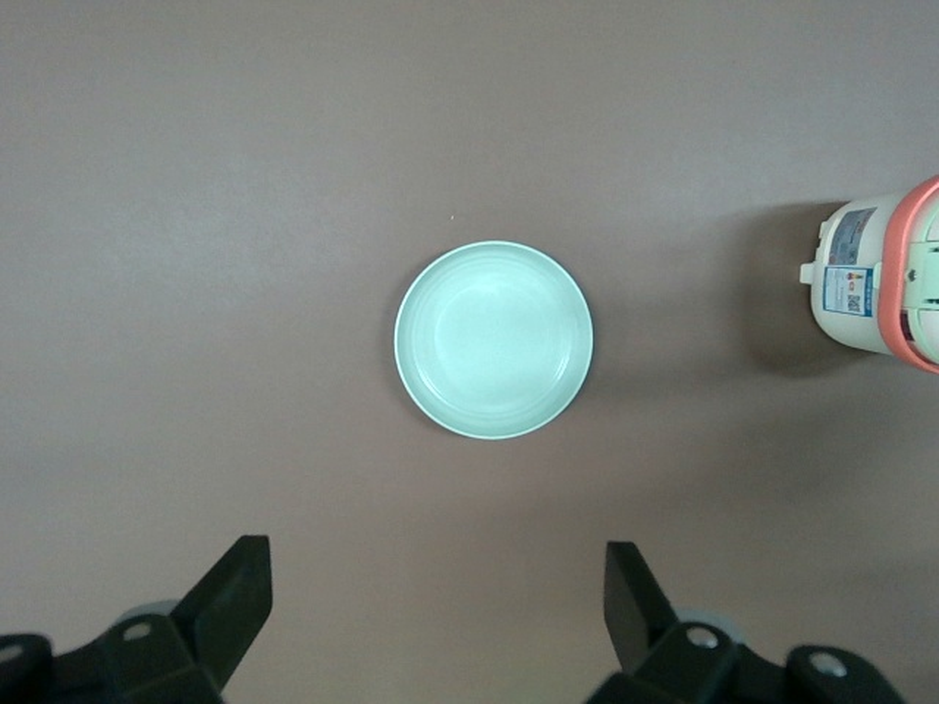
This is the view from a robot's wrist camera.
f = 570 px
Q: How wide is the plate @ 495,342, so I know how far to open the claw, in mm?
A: ~189 mm
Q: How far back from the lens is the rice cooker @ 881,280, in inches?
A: ~17.3 in
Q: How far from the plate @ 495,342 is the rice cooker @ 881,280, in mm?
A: ~321 mm
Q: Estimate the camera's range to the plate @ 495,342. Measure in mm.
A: ~557 mm
